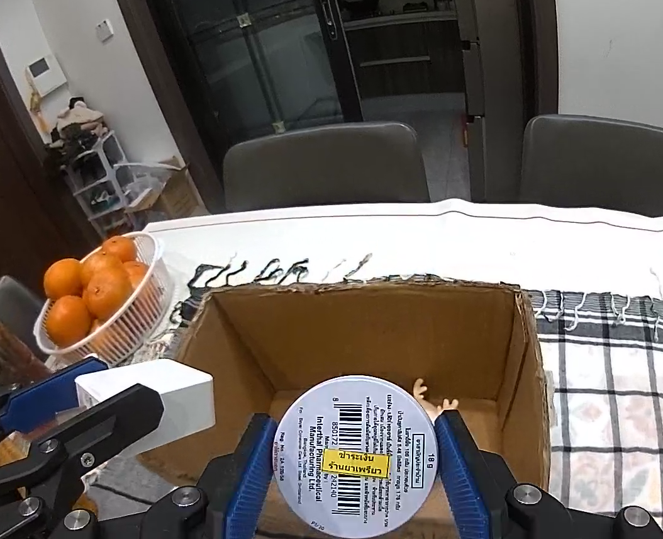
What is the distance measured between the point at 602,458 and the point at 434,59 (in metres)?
3.191

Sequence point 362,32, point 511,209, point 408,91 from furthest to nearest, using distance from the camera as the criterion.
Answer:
point 408,91 → point 362,32 → point 511,209

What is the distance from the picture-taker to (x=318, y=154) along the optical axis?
24.61 inches

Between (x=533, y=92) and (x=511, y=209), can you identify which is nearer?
(x=511, y=209)

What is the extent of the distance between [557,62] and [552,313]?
1.053 m

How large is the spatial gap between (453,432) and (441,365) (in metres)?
0.204

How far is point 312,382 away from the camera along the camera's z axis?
0.350 m

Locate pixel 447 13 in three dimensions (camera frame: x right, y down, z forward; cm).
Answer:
(84.9, -203.4, 245.5)

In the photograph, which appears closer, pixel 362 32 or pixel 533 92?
pixel 533 92

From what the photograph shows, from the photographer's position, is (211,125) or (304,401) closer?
(304,401)

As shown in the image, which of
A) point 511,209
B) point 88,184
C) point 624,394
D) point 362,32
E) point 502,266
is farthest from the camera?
point 362,32

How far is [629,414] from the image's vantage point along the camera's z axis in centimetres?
25.9

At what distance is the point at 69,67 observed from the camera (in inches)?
54.70

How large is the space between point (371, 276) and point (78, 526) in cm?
44.1

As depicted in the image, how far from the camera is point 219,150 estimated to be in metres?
1.735

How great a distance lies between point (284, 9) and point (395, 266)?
4.041 ft

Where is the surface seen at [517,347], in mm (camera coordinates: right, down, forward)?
(122, 49, 230)

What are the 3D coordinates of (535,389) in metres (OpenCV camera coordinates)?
(0.107, 0.060, 0.175)

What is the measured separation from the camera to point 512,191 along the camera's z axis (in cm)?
157.5

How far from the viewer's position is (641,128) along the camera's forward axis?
45.2 cm

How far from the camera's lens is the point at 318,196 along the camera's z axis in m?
0.649

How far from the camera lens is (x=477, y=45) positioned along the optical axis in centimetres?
122.3

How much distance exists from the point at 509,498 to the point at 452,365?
22.9 cm
